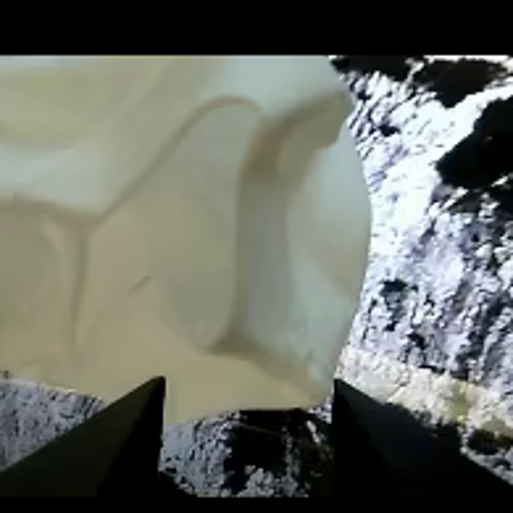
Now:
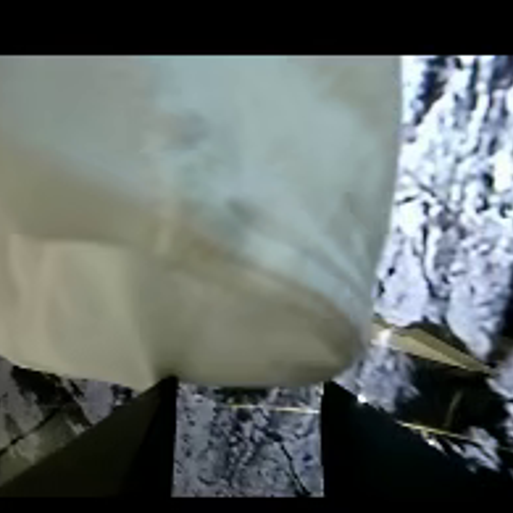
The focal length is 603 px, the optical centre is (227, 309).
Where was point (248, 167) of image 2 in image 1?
[221, 271]
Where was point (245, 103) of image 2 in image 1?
[221, 231]
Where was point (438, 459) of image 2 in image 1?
on the gripper
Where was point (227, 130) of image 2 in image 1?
[209, 246]
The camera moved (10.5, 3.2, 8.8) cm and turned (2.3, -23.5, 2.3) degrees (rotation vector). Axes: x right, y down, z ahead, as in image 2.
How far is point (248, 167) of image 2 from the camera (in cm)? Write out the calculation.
Same point in image 1: (221, 271)
Lens distortion: small
Without the rotation = (221, 271) rotated by (-2.3, 23.5, -2.3) degrees = (481, 288)
Disparity in x = 481 - 248 = 233 px
Pixels from centre = 481 - 227 = 254 px
Depth = (focal length × move right - pixels from centre × move ahead) / disparity = (603 × 10.5 - 254 × 8.8) / 233 = (6331.5 - 2235.2) / 233 = 4096.3 / 233 = 17.6 cm
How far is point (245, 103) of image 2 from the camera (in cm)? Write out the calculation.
Same point in image 1: (221, 231)
Lens distortion: small
Without the rotation = (221, 231) rotated by (-2.3, 23.5, -2.3) degrees = (478, 245)
Disparity in x = 478 - 245 = 233 px
Pixels from centre = 478 - 227 = 251 px
Depth = (focal length × move right - pixels from centre × move ahead) / disparity = (603 × 10.5 - 251 × 8.8) / 233 = (6331.5 - 2208.8) / 233 = 4122.7 / 233 = 17.7 cm
